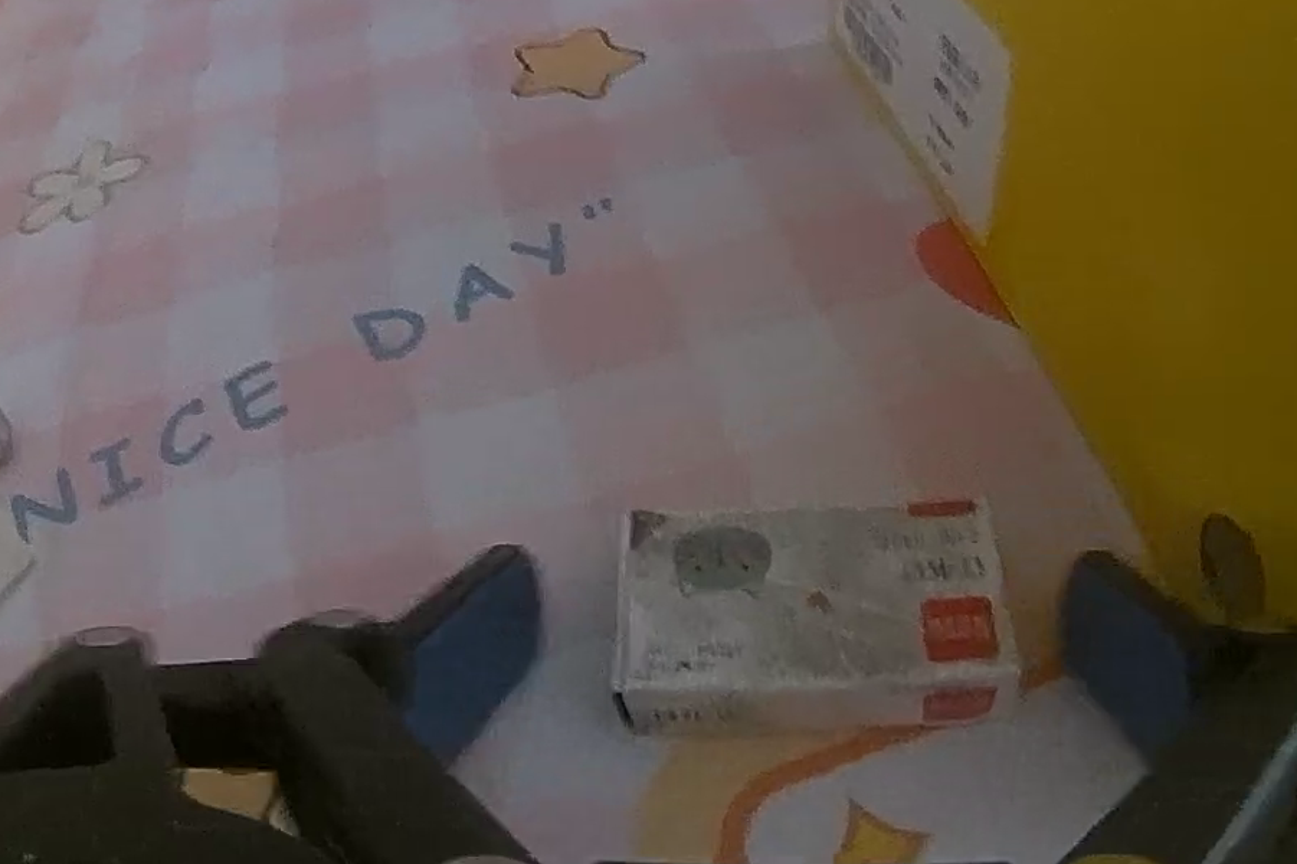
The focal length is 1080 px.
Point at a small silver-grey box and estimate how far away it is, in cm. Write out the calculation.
Position in the image: (814, 632)
Endpoints: (617, 625), (1007, 610)
Size in the image = sqrt((1007 - 617)**2 + (625 - 610)**2) = 390 px
Physical size ~ 5.6 cm
Depth = focal length * physical size / size in the image = 1080 * 5.6 / 390 = 15.5 cm
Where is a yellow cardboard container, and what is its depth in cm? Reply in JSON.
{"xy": [1267, 164], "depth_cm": 11.7}
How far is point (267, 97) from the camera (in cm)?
27.2
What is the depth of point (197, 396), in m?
0.20
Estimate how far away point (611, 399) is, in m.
0.20
